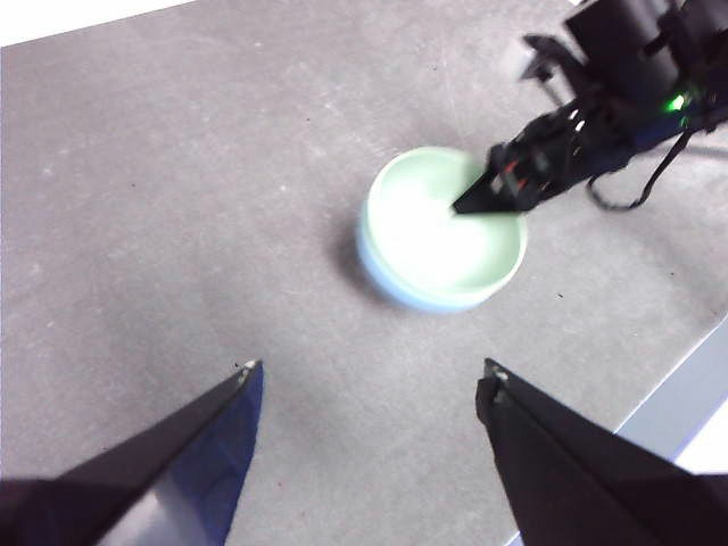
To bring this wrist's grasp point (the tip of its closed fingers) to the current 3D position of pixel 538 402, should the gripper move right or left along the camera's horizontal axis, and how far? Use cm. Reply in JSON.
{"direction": "right", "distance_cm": 3.3}

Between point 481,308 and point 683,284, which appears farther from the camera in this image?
point 683,284

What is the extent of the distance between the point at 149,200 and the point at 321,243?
0.629 ft

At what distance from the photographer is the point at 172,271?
20.38 inches

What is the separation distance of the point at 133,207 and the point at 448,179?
33.6 cm

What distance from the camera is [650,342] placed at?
22.22 inches

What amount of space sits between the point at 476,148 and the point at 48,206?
1.695ft

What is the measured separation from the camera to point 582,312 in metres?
0.574

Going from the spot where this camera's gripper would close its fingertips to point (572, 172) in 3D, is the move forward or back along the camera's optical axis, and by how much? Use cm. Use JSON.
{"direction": "forward", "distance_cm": 26.1}

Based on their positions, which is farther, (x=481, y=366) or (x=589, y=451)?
(x=481, y=366)

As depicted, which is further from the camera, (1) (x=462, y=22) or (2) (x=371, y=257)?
(1) (x=462, y=22)

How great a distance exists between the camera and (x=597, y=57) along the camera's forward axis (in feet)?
1.158

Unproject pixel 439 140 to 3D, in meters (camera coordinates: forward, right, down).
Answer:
(0.703, 0.092, -0.182)

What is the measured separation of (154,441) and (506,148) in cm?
38.6

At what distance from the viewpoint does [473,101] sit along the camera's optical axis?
766 mm

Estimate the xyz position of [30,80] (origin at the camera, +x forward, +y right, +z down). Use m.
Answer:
(0.638, -0.422, -0.239)

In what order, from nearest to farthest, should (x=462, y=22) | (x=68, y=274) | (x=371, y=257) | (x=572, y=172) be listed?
(x=572, y=172) < (x=371, y=257) < (x=68, y=274) < (x=462, y=22)

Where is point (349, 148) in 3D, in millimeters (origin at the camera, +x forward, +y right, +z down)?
(665, -29, -162)

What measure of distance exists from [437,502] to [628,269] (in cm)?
37.3

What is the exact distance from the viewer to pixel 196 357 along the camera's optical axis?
470mm

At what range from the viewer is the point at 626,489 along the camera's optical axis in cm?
7.2

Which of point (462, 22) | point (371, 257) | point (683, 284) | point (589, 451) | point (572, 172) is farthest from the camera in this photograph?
point (462, 22)

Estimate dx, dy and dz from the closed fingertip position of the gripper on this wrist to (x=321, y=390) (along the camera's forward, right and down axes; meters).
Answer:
(0.339, -0.046, 0.080)

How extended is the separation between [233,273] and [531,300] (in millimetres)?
322

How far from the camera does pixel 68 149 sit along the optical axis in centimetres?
58.7

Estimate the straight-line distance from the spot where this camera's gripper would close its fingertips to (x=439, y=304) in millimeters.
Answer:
313

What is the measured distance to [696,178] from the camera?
74.5 cm
